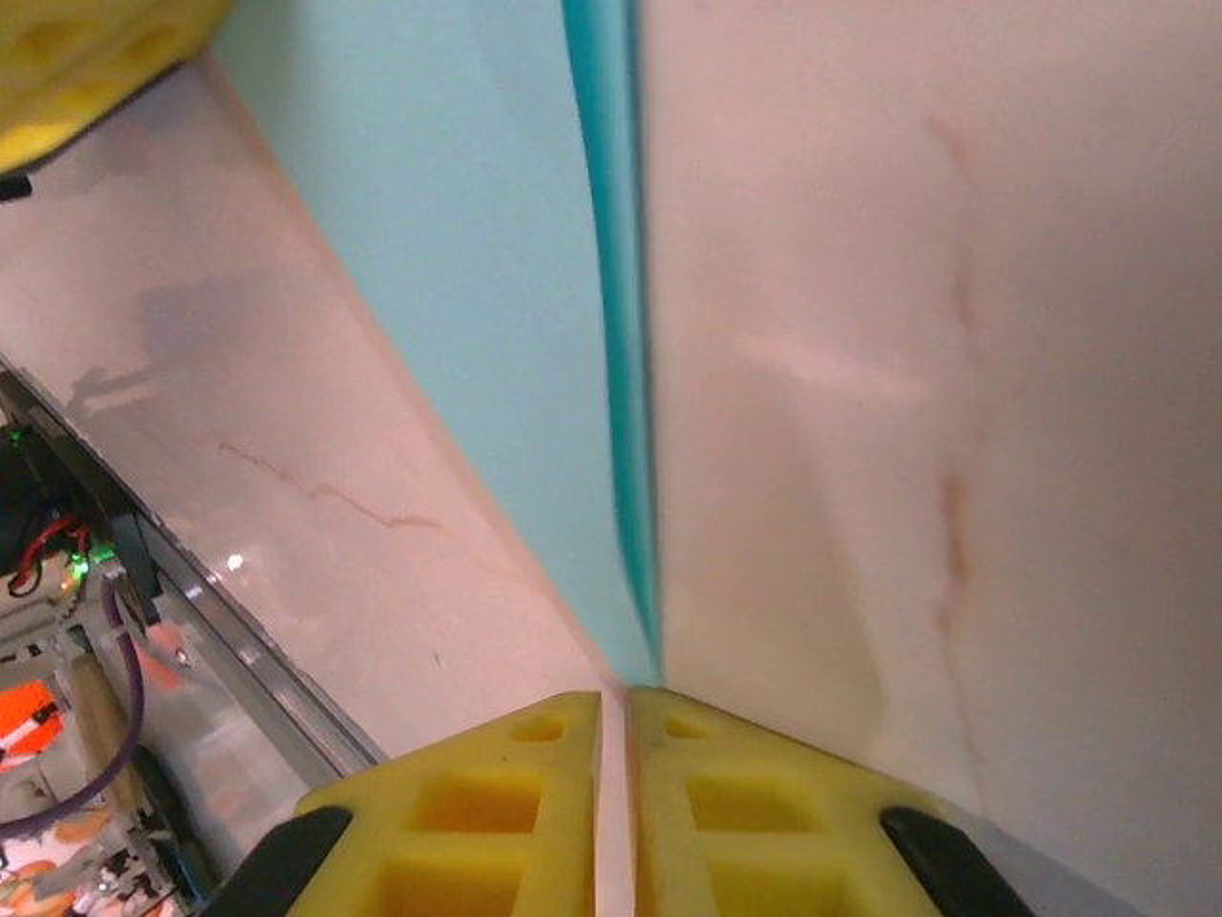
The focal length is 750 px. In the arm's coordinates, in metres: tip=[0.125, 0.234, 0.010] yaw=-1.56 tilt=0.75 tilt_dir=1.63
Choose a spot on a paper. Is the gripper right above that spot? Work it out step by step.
Paper: pixel (476, 249)
Where the gripper would land: (634, 713)
Offset right in the image ≈ -0.023 m
Offset up in the image ≈ 0.055 m
Image right, in the arm's axes = (cos(yaw), sin(yaw)) = (cos(-1.56), sin(-1.56)) = (0.011, -1.000)
Image up, in the arm's axes = (-sin(yaw), cos(yaw)) = (1.000, 0.011)
Move = offset right × image right + offset up × image up = -0.023 × (0.011, -1.000) + 0.055 × (1.000, 0.011) = (0.055, 0.024) m
Goal = tip + move = (0.125, 0.234) + (0.055, 0.024) = (0.180, 0.258) m
Distance to move = √(0.055² + 0.024²) = 0.060 m
Lined up (within 0.02 m)? 0.060 ≥ 0.02, so no
